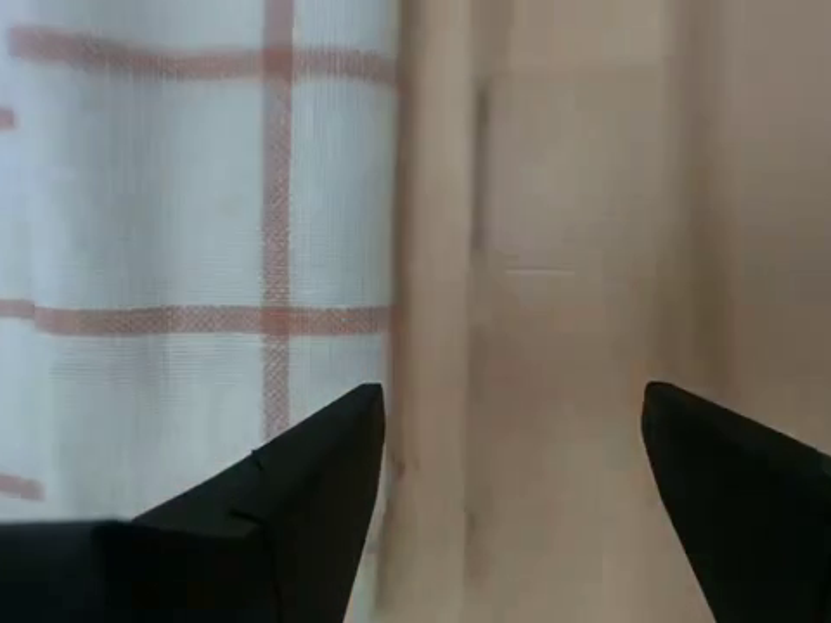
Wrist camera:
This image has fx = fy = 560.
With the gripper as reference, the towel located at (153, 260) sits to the left.
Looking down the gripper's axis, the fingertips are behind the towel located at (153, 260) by 1.8 in.
